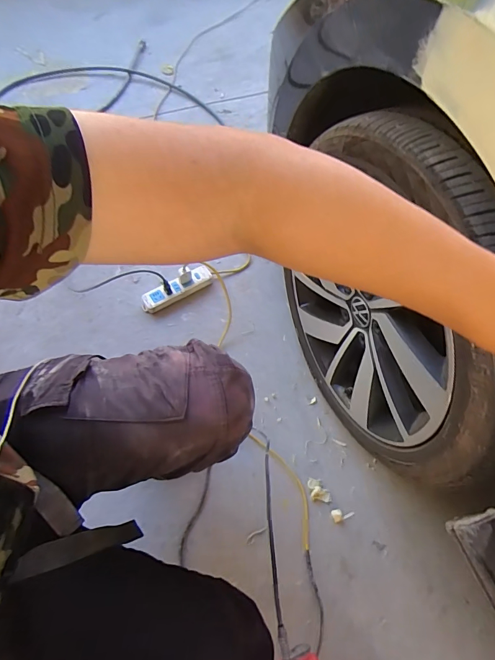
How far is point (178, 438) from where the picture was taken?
43.1 centimetres

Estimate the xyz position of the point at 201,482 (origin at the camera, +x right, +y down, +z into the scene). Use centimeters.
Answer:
(-10.2, 34.3, 84.2)

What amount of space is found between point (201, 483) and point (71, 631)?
1.284 ft

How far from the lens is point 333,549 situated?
0.78 metres

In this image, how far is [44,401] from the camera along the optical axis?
451 mm

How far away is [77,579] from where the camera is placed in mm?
505

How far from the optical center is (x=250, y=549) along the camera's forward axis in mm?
769

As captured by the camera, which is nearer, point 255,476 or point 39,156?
point 39,156

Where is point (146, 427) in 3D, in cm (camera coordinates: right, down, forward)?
(-11.5, 11.1, 42.8)

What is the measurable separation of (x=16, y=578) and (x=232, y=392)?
0.33 m

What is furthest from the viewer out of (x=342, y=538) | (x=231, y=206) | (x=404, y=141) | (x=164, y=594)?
(x=342, y=538)

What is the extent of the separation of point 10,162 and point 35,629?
549 millimetres

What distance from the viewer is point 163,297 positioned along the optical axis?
3.307ft

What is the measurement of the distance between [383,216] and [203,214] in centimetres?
10.8

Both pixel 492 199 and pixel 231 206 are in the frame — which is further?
pixel 492 199

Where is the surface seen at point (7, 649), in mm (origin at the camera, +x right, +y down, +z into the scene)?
(-283, 378, 444)

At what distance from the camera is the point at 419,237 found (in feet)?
0.76

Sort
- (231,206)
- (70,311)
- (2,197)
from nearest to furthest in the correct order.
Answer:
(2,197)
(231,206)
(70,311)

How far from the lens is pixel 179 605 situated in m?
0.52

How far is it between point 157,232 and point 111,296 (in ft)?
2.83

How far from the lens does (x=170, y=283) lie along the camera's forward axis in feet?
3.33

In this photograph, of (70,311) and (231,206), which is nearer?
(231,206)

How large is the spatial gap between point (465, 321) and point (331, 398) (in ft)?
2.03
